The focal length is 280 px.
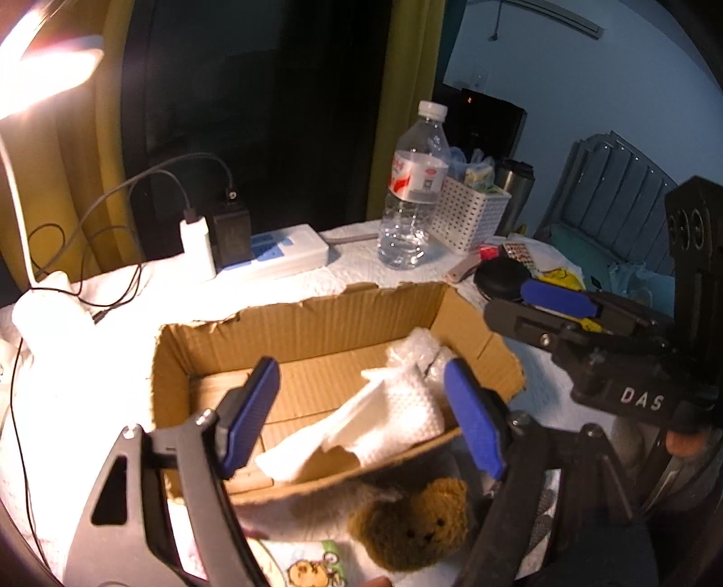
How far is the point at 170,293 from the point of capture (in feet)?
0.892

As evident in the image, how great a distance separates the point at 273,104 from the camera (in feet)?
1.995

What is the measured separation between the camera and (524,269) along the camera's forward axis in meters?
0.345

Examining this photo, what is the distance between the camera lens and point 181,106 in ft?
1.411

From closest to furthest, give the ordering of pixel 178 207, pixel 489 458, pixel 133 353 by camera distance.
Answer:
pixel 489 458, pixel 133 353, pixel 178 207

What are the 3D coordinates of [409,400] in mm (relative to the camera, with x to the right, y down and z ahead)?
(31, 67, 161)

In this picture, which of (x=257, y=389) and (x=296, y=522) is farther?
(x=296, y=522)

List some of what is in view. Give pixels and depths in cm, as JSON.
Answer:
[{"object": "white paper towel", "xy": [384, 420], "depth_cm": 16.6}]

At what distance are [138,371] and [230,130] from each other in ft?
2.068

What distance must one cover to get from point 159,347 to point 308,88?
80.8 cm

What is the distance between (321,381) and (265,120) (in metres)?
0.709

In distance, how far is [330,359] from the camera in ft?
0.827

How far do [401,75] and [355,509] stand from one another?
0.995 metres

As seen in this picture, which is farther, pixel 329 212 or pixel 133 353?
pixel 329 212

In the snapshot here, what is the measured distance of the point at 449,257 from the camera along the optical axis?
428 mm

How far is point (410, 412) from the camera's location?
0.161 metres

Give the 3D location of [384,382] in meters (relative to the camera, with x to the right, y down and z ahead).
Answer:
(0.016, 0.056, 0.163)

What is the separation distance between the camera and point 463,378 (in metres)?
0.099
